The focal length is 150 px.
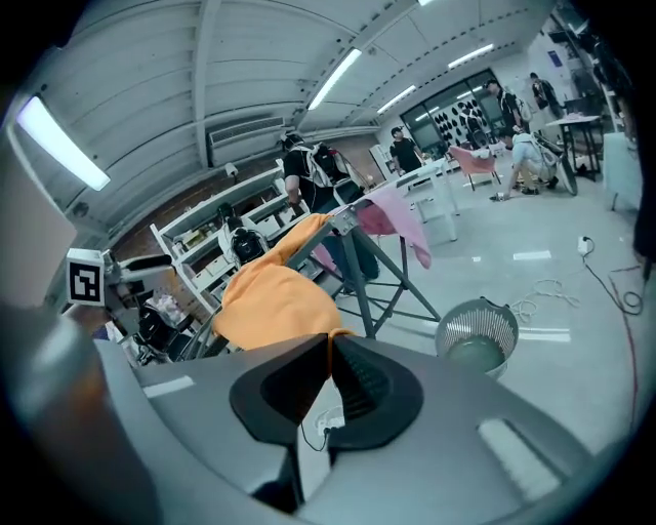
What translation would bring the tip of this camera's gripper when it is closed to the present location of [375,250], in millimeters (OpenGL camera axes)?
(138, 78, -322)

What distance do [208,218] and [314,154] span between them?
200.2cm

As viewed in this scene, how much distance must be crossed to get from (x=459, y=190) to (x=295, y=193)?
3.156 metres

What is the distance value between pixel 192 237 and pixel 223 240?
0.667 metres

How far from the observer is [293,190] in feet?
4.120

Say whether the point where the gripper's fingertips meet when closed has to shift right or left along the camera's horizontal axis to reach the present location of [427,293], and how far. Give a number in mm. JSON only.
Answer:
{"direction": "right", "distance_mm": 783}

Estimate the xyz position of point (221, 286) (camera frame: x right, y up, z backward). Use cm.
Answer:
(-126.0, -32.0, -158.4)

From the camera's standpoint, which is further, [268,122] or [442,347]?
[268,122]

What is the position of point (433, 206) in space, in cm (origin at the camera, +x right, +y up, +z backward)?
(190.4, 97.0, -245.4)

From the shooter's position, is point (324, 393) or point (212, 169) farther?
point (212, 169)

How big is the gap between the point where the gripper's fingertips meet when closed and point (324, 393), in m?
1.120

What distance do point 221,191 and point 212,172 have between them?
0.359m

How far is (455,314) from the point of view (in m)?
0.573

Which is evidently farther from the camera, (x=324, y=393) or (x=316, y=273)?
(x=316, y=273)

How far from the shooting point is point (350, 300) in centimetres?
162.9

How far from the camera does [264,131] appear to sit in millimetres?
2041

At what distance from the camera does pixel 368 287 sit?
64.41 inches

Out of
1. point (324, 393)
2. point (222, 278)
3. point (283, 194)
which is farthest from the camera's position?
point (283, 194)

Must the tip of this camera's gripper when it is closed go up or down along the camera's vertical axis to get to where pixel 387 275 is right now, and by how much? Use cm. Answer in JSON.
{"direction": "down", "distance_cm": 12.1}

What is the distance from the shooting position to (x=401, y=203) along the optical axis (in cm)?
48.5

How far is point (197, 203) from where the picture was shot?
1987 mm

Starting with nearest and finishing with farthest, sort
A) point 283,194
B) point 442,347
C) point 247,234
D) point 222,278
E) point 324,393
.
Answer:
point 442,347, point 324,393, point 247,234, point 222,278, point 283,194

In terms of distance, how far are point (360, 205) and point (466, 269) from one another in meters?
1.212

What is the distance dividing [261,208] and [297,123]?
216.7 cm

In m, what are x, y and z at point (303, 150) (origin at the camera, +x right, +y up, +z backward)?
(-0.225, 0.961, -1.187)

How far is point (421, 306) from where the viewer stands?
103.1 centimetres

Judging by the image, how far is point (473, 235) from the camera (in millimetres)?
1240
